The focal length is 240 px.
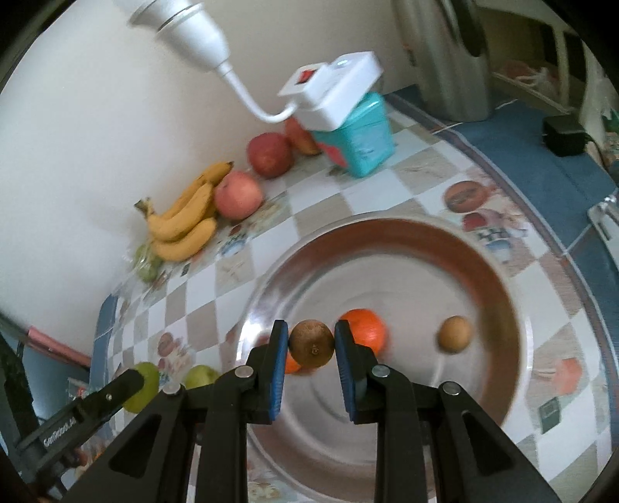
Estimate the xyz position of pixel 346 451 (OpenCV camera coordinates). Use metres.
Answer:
(0.029, 0.142, 0.140)

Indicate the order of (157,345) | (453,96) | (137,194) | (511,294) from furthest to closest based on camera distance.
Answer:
(137,194), (157,345), (453,96), (511,294)

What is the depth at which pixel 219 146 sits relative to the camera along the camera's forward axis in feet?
1.206

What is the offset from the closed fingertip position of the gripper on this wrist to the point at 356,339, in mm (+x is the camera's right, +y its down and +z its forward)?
(31, 13, 23)

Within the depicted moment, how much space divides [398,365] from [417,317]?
4.0 centimetres

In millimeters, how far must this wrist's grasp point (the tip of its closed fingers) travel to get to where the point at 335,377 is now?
74

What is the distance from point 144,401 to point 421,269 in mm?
255

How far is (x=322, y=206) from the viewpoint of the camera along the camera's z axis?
271 mm

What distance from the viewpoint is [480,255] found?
13.3 cm

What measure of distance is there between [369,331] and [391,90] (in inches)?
16.76

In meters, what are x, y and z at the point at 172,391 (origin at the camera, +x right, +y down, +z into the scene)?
(-0.044, 0.041, 0.061)

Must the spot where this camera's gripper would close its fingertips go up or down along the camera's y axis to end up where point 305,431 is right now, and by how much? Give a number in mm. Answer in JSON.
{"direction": "down", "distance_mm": 101}

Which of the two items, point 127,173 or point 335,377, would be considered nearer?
point 335,377

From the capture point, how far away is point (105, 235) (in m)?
0.437

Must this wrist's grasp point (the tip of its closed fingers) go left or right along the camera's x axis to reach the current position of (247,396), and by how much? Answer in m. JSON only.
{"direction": "left", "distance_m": 0.021}

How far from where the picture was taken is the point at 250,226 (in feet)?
1.050

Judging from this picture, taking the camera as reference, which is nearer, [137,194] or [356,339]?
[356,339]

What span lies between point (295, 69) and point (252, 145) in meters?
0.154

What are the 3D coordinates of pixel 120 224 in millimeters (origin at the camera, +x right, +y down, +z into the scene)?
(-448, -99, 431)

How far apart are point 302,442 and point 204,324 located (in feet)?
0.619

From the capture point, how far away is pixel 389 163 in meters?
0.255

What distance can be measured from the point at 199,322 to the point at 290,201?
0.200 meters

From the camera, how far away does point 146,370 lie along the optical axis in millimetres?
149

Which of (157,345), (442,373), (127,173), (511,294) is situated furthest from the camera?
(127,173)

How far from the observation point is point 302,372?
0.627ft

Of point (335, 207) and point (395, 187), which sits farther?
point (335, 207)

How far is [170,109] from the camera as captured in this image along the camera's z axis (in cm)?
29.0
